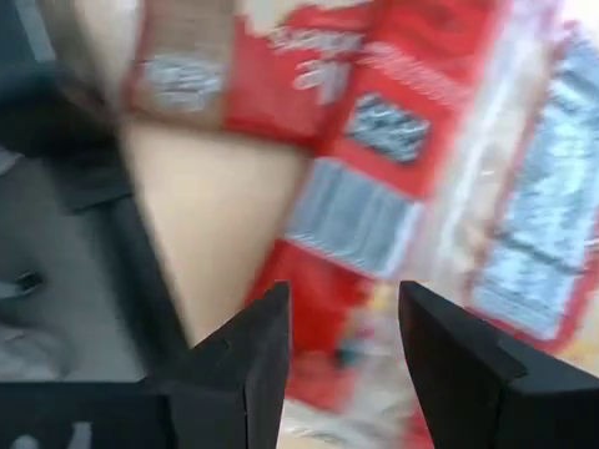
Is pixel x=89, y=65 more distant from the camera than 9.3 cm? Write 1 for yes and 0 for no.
1
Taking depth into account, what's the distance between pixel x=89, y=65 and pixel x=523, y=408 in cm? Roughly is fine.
about 15 cm
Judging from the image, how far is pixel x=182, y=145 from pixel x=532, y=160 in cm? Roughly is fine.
about 12 cm
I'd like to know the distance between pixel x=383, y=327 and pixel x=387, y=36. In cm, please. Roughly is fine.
about 9 cm
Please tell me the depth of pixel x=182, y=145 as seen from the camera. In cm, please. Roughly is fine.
about 14 cm
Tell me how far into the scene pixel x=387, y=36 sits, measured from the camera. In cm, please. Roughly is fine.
about 13 cm
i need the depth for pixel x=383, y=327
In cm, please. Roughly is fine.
about 12 cm
